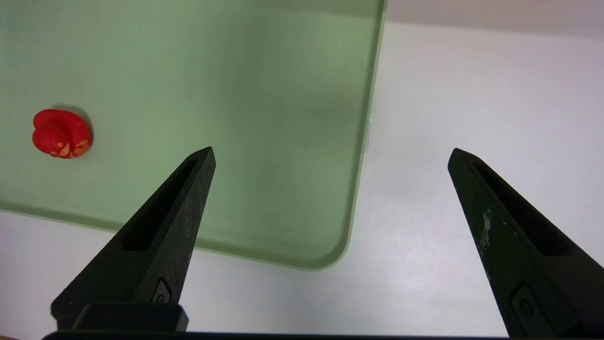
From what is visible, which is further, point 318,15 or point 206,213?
point 206,213

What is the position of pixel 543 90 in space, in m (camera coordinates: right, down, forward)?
(0.201, -0.068, 0.254)

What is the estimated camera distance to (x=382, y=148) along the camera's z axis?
0.894 feet

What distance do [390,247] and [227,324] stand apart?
0.174 m

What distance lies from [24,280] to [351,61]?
0.405 m

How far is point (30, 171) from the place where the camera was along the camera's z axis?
1.031 ft

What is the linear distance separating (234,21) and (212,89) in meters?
0.066

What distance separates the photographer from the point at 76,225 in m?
0.307

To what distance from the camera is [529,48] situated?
254 mm

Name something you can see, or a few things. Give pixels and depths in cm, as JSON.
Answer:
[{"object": "green tray", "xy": [283, 94], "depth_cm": 27.9}, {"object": "red toy", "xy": [61, 133], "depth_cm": 27.2}]

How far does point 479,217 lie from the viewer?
93 millimetres

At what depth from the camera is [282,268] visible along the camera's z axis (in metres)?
0.288

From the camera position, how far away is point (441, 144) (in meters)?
0.266

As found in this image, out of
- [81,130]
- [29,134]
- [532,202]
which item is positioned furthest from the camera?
[29,134]

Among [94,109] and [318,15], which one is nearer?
[318,15]

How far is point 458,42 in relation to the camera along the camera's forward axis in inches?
10.27

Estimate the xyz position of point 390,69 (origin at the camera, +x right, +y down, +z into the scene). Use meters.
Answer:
(0.076, -0.090, 0.269)

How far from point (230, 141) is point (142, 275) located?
231mm
